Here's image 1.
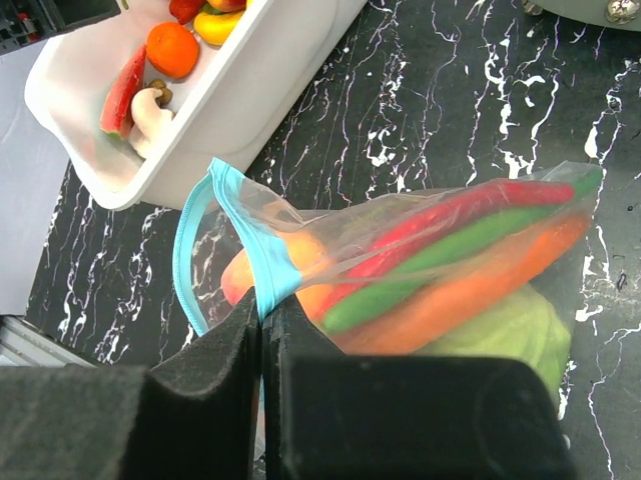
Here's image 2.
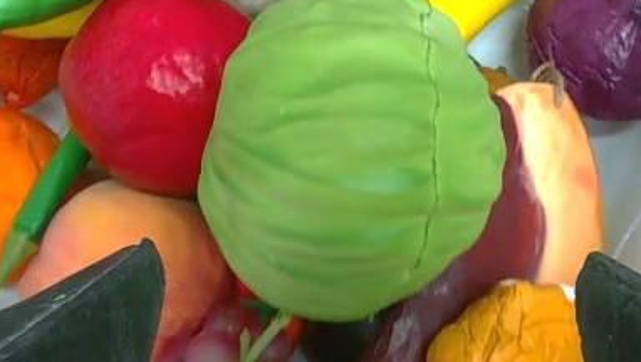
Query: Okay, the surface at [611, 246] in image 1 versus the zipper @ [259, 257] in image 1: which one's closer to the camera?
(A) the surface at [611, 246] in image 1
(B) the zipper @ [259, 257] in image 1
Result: (B)
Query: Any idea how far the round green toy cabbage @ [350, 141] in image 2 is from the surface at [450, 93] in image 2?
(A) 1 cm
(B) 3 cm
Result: (B)
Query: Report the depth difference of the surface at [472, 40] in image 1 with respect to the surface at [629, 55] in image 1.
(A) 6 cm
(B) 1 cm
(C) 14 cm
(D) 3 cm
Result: (A)
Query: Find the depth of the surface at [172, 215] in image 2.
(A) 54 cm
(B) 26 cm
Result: (B)
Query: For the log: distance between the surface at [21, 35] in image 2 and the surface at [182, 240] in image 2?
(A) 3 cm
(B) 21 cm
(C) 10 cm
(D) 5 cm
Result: (C)
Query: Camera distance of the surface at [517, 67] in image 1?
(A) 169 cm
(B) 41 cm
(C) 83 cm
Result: (B)
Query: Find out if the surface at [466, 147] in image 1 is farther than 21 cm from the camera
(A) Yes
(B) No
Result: (A)
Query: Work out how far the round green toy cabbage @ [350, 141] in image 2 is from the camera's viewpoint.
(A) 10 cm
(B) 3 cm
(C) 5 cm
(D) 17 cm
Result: (D)
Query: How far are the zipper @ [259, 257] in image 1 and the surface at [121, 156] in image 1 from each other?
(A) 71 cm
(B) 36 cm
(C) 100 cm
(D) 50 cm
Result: (D)
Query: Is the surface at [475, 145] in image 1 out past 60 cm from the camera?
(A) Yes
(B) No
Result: (B)
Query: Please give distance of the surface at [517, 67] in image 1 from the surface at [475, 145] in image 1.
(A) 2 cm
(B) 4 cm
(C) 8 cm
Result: (C)
